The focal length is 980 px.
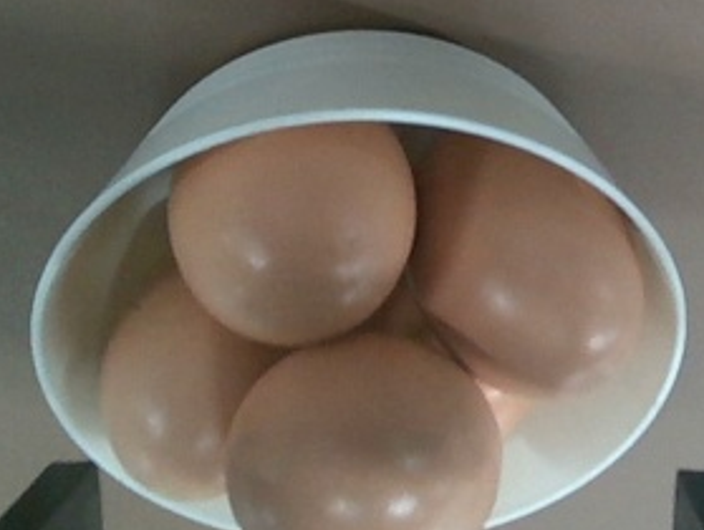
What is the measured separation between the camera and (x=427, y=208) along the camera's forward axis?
0.176 metres

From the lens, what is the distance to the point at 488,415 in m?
0.174

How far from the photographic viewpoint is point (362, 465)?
0.160 m

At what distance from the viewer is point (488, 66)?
17.7 cm

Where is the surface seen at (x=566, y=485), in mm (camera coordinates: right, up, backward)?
(46, -47, -213)

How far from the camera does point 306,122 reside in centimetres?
14.7

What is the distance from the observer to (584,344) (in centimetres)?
17.0

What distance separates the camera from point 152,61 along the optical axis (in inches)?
7.57

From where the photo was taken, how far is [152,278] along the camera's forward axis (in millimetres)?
192

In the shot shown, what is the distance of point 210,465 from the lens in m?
0.188

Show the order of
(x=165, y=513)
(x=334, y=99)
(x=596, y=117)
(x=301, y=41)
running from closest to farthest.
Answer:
(x=334, y=99), (x=301, y=41), (x=596, y=117), (x=165, y=513)

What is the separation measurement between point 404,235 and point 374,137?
0.058 ft

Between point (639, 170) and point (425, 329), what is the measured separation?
6.8 cm

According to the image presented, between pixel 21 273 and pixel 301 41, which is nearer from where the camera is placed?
pixel 301 41

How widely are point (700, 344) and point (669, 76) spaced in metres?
0.087

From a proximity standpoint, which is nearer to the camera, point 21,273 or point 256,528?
point 256,528

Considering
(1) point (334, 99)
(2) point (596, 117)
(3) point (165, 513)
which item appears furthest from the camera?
(3) point (165, 513)

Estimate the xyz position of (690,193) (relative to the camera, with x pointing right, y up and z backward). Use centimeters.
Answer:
(7.7, 1.6, -21.6)

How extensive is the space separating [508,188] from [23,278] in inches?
4.79

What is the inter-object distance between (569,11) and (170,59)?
78mm

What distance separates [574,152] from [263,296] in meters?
0.055

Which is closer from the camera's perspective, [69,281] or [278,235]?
[278,235]

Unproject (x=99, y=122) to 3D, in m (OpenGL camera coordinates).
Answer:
(-0.051, 0.029, -0.202)
